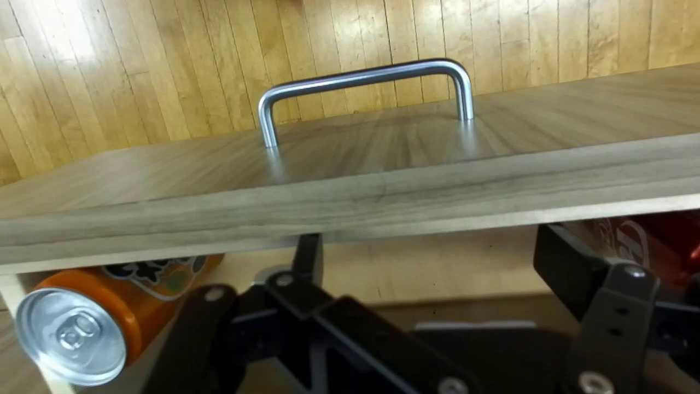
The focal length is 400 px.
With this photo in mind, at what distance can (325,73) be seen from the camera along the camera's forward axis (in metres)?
0.903

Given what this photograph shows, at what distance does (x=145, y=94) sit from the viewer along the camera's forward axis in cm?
97.8

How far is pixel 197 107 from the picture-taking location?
97.1 cm

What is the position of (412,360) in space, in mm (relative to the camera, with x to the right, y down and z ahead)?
(11, 32, 76)

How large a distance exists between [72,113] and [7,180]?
30.6cm

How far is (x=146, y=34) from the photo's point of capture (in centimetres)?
93.0

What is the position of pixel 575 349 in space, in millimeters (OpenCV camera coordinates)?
(43, 30, 77)

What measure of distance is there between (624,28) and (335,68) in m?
0.597

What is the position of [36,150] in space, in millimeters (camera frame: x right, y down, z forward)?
(-846, -111, 1067)

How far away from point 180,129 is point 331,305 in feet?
3.326

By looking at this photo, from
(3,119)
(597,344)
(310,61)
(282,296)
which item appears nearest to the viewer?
(597,344)

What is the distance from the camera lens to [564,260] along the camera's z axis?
0.138m

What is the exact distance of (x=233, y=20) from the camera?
0.892 m

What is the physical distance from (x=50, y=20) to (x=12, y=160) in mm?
403

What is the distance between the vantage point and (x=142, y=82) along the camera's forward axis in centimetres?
97.0

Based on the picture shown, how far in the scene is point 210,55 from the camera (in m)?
0.925

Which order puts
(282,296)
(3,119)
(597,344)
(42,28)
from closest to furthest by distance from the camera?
(597,344) < (282,296) < (42,28) < (3,119)

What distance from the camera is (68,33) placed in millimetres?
953

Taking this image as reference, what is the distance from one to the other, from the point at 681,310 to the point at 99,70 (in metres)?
1.167

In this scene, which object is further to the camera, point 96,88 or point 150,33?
point 96,88

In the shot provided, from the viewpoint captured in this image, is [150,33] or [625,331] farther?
[150,33]

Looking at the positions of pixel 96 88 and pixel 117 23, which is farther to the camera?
pixel 96 88

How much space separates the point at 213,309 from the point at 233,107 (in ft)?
3.032
